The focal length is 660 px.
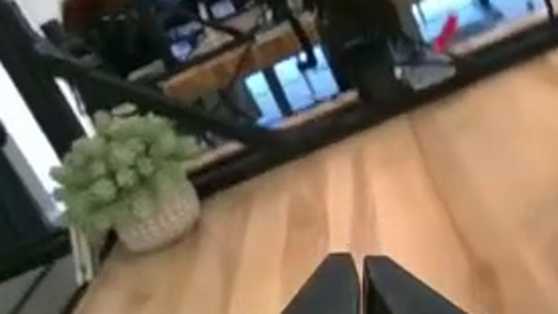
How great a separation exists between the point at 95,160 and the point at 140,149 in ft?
0.146

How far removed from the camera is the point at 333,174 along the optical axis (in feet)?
2.222

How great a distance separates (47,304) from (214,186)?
22.9 centimetres

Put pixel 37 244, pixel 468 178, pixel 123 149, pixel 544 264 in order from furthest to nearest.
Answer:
pixel 37 244 > pixel 123 149 > pixel 468 178 > pixel 544 264

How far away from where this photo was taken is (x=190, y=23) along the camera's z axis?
248.6 centimetres

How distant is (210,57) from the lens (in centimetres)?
196.4

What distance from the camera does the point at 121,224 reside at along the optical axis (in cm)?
66.2

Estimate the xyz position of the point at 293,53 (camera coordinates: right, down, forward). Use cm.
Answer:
(4.2, -28.8, 183.1)

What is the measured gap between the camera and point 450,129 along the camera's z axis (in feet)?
2.120

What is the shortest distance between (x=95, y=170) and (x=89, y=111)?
5.99 inches

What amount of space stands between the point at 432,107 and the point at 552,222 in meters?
0.319

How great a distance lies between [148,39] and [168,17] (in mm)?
120

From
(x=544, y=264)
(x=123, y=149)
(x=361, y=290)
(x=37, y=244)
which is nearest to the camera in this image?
(x=361, y=290)

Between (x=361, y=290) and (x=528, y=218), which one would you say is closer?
(x=361, y=290)

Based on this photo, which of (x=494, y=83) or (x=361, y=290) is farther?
(x=494, y=83)

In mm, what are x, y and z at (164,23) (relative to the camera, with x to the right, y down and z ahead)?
(-450, -530, 2631)

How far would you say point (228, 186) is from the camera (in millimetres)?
796

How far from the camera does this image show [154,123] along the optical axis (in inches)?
27.23

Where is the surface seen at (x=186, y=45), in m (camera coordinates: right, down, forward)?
(-0.311, -0.379, 2.254)

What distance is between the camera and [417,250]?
0.472m

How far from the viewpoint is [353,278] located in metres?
0.094

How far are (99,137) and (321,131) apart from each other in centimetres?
25.1

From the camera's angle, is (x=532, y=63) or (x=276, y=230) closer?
(x=276, y=230)
